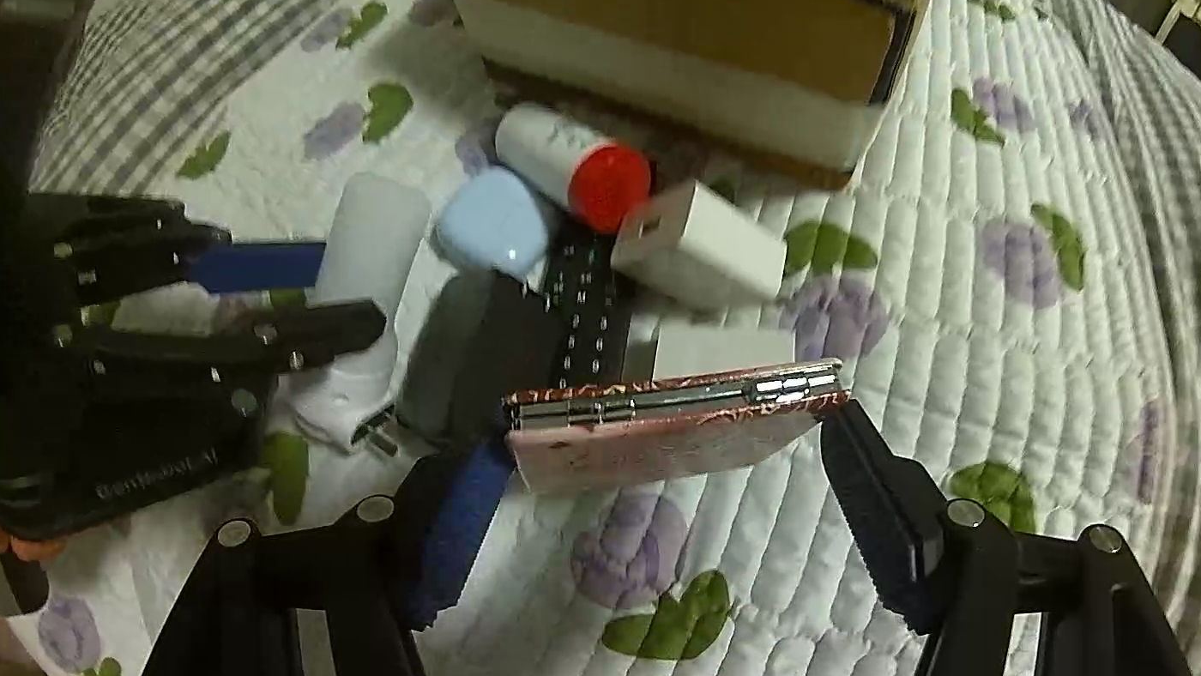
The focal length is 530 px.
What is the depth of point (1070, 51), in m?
0.301
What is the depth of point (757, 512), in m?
0.171
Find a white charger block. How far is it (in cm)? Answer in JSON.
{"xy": [688, 244], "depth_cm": 17.9}
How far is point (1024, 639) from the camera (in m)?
0.117
